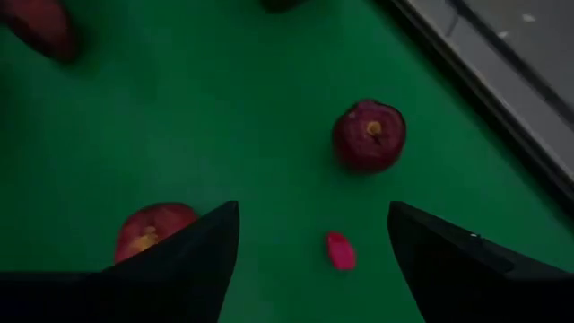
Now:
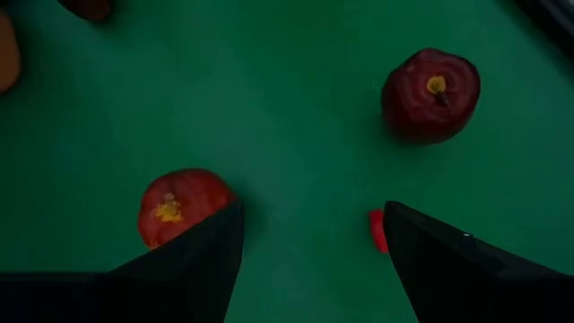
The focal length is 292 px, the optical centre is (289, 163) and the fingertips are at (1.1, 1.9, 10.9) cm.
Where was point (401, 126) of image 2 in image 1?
[348, 160]
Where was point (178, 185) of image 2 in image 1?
[156, 218]
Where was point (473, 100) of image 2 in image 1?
[401, 140]
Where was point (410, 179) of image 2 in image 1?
[358, 204]
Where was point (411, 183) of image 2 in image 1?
[358, 207]
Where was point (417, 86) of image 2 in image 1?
[359, 129]
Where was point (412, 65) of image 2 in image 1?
[354, 113]
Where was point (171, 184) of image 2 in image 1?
[152, 217]
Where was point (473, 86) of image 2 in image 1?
[401, 130]
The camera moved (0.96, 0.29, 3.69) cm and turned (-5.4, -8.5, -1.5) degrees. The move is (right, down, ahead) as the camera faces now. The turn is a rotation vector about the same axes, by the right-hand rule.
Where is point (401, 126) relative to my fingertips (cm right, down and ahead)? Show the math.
Same point in image 1: (348, 160)
Lens distortion: small
Without the rotation = (348, 160) rotated by (5.4, 8.5, 1.5) degrees = (396, 134)
Shift in y = 134 − 126 = 8 px, too small to triangulate
Depth by eye ≈ 22.2 cm
Right of the camera = (x − centre x) × depth / focal length = (401 − 289) × 22.2 / 292 = 8.5 cm
Down from the camera = (y − centre y) × depth / focal length = (126 − 163) × 22.2 / 292 = -2.8 cm
Offset = (right, down, depth) − fingertips = (8.5, -2.8, 22.2) − (1.1, 1.9, 10.9) = (7.4, -4.7, 11.3) cm
Would the fingertips close on that exact spot? no
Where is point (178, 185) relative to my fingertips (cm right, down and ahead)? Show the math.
Same point in image 1: (156, 218)
Lens distortion: small
Without the rotation = (156, 218) rotated by (5.4, 8.5, 1.5) degrees = (206, 185)
Shift in x = 206 − 178 = 28 px
Pixels from centre = 206 − 289 = -83 px
Depth = (focal length × move right − pixels from centre × move ahead) / shift = (292 × 0.96 − (-83) × 3.69) / 28 = (280.32 − (-306.27)) / 28 = 586.59 / 28 = 20.9 cm
Right of the camera = (x − centre x) × depth / focal length = (178 − 289) × 20.9 / 292 = -7.9 cm
Down from the camera = (y − centre y) × depth / focal length = (185 − 163) × 20.9 / 292 = 1.6 cm
Offset = (right, down, depth) − fingertips = (-7.9, 1.6, 20.9) − (1.1, 1.9, 10.9) = (-9.0, -0.3, 10.0) cm
Would the fingertips close on that exact spot? no
